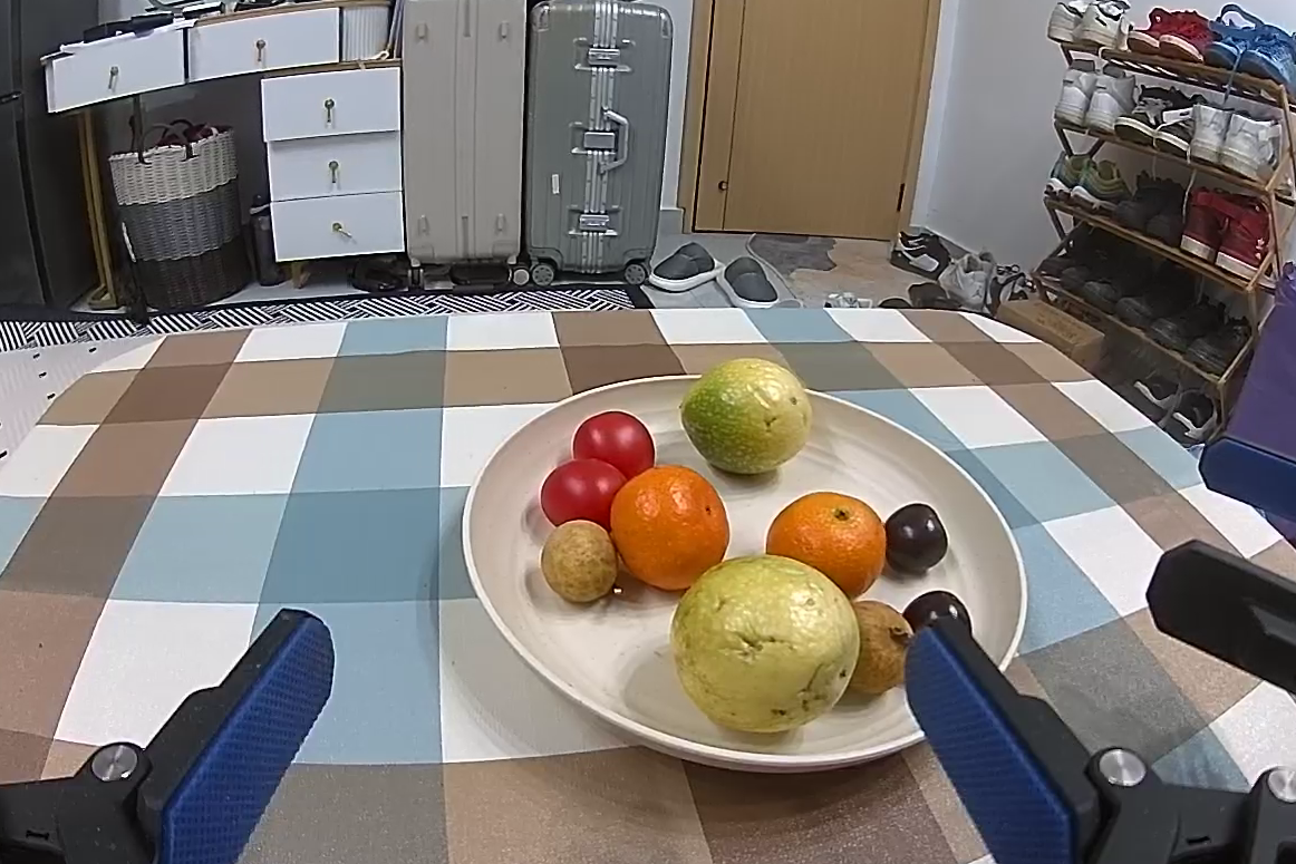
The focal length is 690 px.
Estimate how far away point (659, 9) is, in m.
1.588
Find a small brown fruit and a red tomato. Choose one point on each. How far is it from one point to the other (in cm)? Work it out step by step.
Small brown fruit: at (577, 556), depth ~ 24.3 cm
Red tomato: at (620, 440), depth ~ 30.1 cm
Difference in the image plane ~ 4.3 cm
Depth difference = 30.1 - 24.3 = 5.8 cm
Total distance = sqrt(difference in the image plane**2 + depth difference**2) = sqrt(4.3**2 + 5.8**2) = 7.2 cm
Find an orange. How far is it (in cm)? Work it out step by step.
Pixel: (669, 521)
Edge pixels: (623, 562), (714, 488)
Apparent size = sqrt((714 - 623)**2 + (562 - 488)**2) = 117 px
Actual size ~ 4.3 cm
Depth = focal length * actual size / apparent size = 690 * 4.3 / 117 = 25.4 cm
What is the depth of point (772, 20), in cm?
211.1
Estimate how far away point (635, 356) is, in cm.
45.3
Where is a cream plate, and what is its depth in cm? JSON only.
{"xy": [608, 657], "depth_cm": 23.0}
